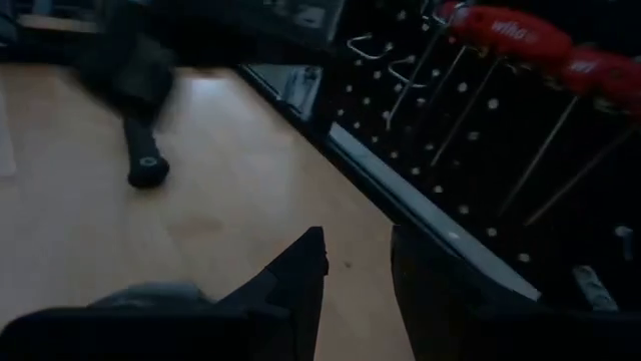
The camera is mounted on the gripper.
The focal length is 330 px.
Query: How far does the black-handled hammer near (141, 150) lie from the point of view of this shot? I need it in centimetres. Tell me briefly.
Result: About 30.8cm from the camera.
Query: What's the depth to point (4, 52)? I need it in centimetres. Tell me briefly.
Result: 39.3cm.
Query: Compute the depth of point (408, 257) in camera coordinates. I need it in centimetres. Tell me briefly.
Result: The camera is 8.5cm from point (408, 257).
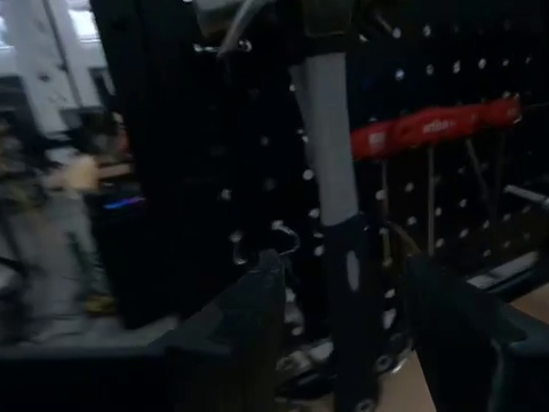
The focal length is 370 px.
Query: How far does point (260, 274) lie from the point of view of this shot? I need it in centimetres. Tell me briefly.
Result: About 9.2cm from the camera.
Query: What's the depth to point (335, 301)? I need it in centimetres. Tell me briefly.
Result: 22.2cm.
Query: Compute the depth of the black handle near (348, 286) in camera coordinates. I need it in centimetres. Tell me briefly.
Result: The camera is 21.8cm from the black handle near (348, 286).
